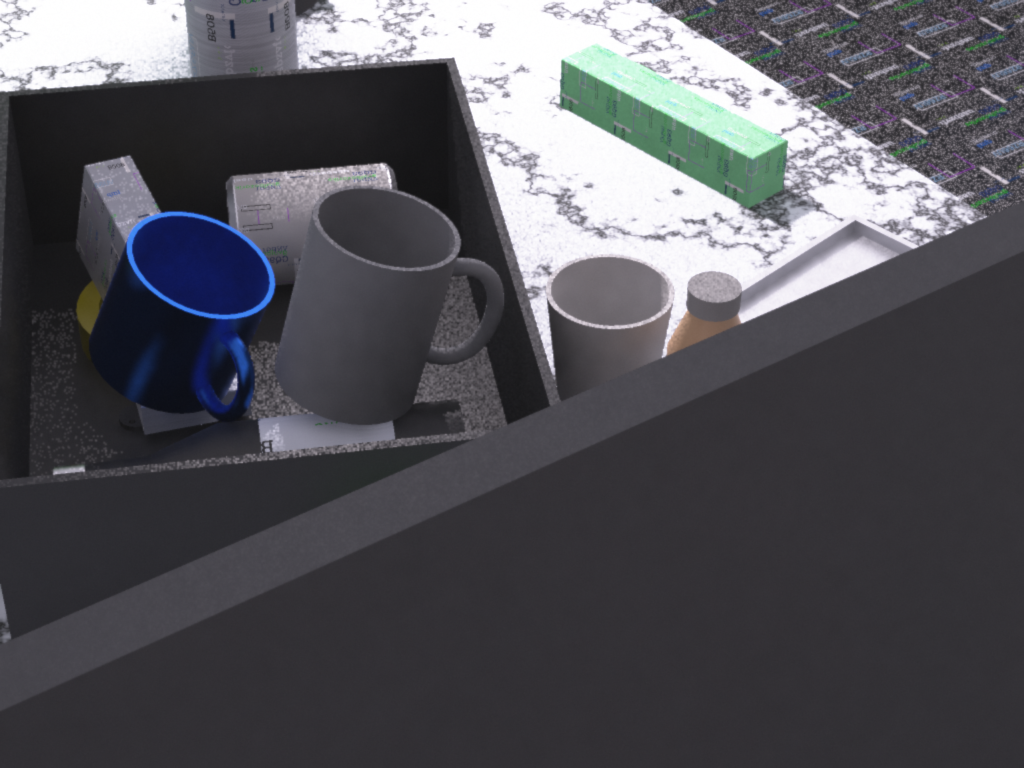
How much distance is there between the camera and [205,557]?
51.7 cm

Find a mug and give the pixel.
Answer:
(373,308)

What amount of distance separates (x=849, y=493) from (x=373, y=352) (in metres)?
0.510

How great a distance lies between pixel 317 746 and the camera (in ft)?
1.809

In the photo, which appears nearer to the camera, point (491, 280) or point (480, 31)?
point (491, 280)

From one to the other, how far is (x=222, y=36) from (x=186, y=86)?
0.220 ft

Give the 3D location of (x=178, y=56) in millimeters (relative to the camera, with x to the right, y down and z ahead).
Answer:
(-264, -259, 1617)

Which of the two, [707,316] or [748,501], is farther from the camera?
[707,316]

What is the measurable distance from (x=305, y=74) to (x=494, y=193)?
193 mm

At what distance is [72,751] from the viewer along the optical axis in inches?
19.54

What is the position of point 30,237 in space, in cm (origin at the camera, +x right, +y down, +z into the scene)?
(-32.6, -9.9, 138.5)

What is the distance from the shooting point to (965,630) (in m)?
0.737

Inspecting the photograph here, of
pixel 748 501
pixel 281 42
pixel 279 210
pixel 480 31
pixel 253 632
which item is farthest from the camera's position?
pixel 480 31

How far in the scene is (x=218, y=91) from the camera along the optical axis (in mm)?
1355

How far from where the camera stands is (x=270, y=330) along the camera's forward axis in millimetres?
1328

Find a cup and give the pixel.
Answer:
[607, 303]

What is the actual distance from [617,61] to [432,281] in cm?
48.4

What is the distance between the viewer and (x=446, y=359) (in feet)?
3.849

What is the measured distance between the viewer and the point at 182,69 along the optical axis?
1.601 meters
